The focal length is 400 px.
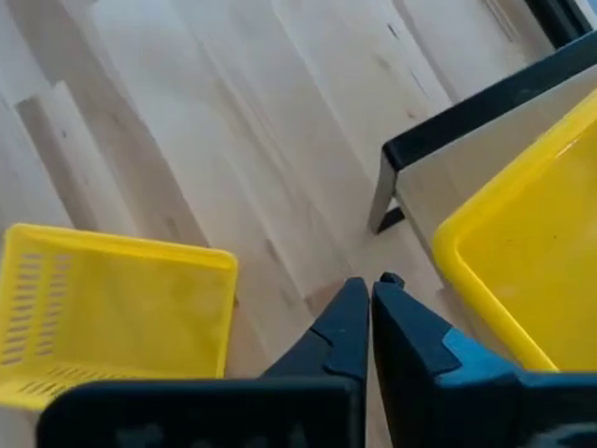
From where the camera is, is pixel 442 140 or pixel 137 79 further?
pixel 137 79

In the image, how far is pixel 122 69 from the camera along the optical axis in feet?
1.109

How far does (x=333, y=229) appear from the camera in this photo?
31.6cm

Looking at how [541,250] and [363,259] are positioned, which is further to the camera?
[363,259]

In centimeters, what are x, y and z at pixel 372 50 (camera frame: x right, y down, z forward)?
(6.0, -14.1, 32.4)

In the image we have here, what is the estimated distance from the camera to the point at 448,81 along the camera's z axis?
31.8 centimetres

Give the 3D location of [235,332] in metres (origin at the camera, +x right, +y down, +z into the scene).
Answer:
(-0.048, 0.084, 0.316)

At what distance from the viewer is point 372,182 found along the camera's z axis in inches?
12.48

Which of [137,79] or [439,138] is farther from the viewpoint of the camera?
[137,79]

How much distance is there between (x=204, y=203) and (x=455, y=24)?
25.1cm

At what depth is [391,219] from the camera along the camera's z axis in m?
0.310

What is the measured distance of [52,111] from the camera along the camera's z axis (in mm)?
340

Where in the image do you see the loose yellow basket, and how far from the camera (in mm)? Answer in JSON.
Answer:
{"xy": [113, 310], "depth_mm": 322}

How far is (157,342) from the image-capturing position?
0.318 metres

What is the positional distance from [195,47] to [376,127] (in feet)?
0.526

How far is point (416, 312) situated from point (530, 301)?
0.342ft

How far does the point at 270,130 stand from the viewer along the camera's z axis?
1.067 feet

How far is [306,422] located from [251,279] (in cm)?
28.6
